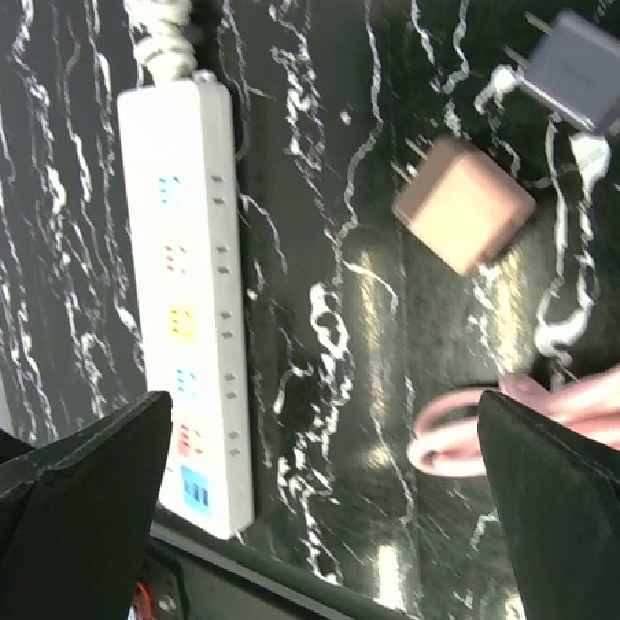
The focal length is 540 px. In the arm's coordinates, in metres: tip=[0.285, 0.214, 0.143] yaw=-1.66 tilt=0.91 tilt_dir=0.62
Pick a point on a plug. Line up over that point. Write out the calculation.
Plug: pixel (462, 205)
Where the gripper would land: (507, 328)
Gap right in the picture ≈ -0.011 m
Gap up in the picture ≈ 0.055 m
Picture right, in the arm's axes = (cos(yaw), sin(yaw)) = (cos(-1.66), sin(-1.66)) = (-0.089, -0.996)
Picture up, in the arm's axes = (-sin(yaw), cos(yaw)) = (0.996, -0.089)
Move = gap right · picture right + gap up · picture up = -0.011 · (-0.089, -0.996) + 0.055 · (0.996, -0.089) = (0.056, 0.006) m
New position = tip + move = (0.285, 0.214) + (0.056, 0.006) = (0.341, 0.220) m
Length of the move = √(0.056² + 0.006²) = 0.056 m
Already lined up (within 0.02 m)? 0.056 ≥ 0.02, so no
